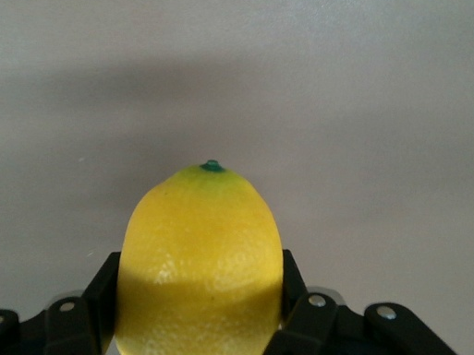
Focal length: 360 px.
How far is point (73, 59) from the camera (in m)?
0.250
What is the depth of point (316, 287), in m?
0.281
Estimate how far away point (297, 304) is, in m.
0.110
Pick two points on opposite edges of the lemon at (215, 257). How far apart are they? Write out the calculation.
True size ≈ 5.7 cm
Endpoints: (121, 257), (282, 257)
Size in the image = 282 − 121 = 161 px
